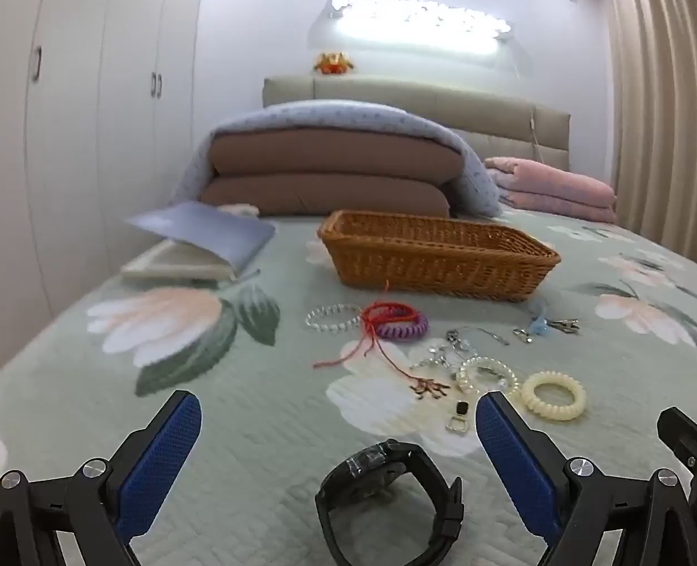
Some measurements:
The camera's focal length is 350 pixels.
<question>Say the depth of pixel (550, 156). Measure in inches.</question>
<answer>70.8 in</answer>
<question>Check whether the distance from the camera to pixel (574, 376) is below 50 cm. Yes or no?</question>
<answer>yes</answer>
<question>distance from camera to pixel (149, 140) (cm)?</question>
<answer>145.0 cm</answer>
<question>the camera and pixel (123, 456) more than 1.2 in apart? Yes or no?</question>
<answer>yes</answer>
